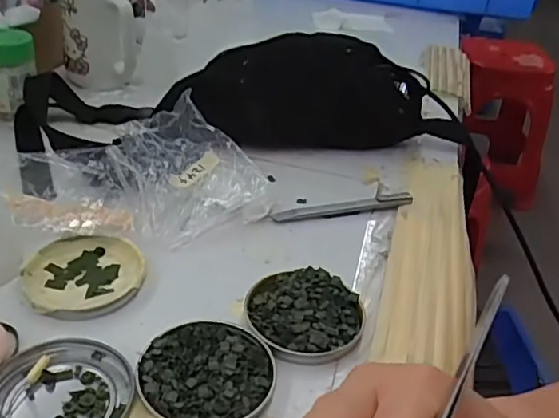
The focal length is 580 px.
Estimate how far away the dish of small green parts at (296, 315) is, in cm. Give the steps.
Edges: (243, 311), (364, 311)
Actual size ≈ 8.1 cm
Apparent size = 364 - 243 = 121 px
Distance = focal length * actual size / apparent size = 580 * 8.1 / 121 = 38.8 cm
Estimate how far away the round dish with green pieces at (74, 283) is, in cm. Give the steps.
Edges: (20, 276), (145, 276)
Actual size ≈ 8.7 cm
Apparent size = 145 - 20 = 125 px
Distance = focal length * actual size / apparent size = 580 * 8.7 / 125 = 40.4 cm
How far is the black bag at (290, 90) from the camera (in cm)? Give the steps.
Edges: (164, 95), (422, 100)
Actual size ≈ 26.2 cm
Apparent size = sqrt((422 - 164)^2 + (100 - 95)^2) = 258 px
Distance = focal length * actual size / apparent size = 580 * 26.2 / 258 = 58.9 cm
